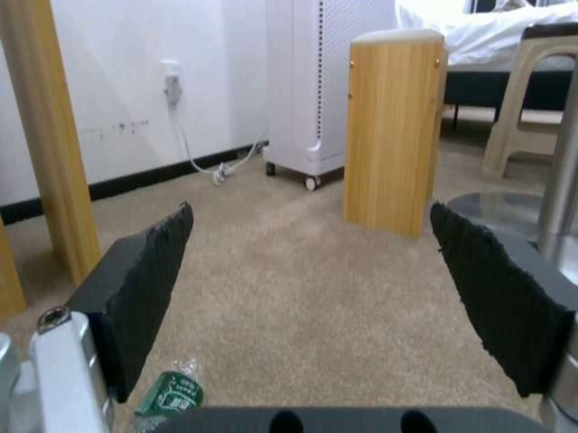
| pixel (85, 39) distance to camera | 101.7 cm. |
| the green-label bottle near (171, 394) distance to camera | 37.4 cm. |
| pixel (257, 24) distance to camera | 153.0 cm. |
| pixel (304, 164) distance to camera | 114.0 cm. |
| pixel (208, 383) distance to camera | 44.3 cm. |
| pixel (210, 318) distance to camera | 56.2 cm. |
